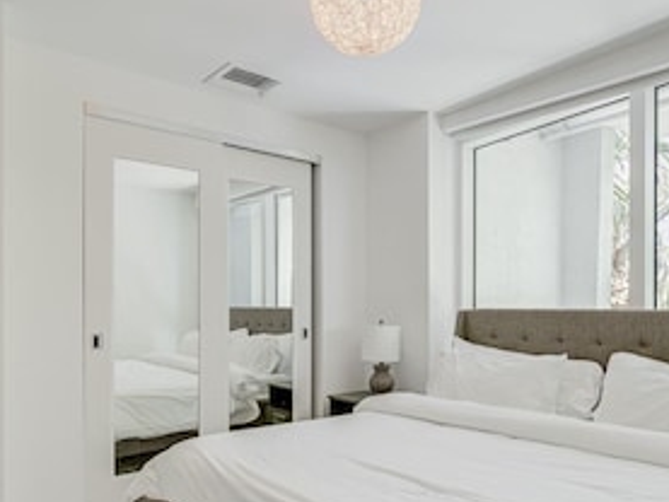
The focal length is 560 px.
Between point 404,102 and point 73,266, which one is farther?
point 404,102

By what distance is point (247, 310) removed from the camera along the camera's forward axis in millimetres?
3704

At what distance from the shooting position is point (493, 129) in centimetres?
379

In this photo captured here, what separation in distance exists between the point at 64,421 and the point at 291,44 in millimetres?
2265

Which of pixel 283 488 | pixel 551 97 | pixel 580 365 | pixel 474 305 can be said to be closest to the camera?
pixel 283 488

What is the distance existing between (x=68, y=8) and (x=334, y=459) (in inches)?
90.2

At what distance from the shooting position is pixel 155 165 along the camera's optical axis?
11.1 ft

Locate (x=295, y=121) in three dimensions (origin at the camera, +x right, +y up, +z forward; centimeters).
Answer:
(-26, 87, 402)

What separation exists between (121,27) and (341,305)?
2.27 meters

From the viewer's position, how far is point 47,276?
290 cm

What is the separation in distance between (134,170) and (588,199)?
105 inches

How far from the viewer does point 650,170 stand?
9.76ft

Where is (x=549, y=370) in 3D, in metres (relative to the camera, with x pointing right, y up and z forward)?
(1.10, -0.63, 2.80)

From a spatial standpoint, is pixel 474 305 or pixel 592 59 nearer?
pixel 592 59

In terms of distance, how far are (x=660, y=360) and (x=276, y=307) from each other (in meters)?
2.33

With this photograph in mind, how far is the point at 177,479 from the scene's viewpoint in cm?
202

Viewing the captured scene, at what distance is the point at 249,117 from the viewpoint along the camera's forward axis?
12.4 ft

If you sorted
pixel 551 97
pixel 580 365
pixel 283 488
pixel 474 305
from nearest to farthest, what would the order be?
pixel 283 488 < pixel 580 365 < pixel 551 97 < pixel 474 305

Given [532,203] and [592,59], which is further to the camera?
[532,203]

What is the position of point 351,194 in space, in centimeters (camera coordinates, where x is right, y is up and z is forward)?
(13, 40, 432)

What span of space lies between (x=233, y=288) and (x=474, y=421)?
1835 millimetres

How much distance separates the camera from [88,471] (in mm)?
2932

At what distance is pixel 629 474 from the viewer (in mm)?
1743
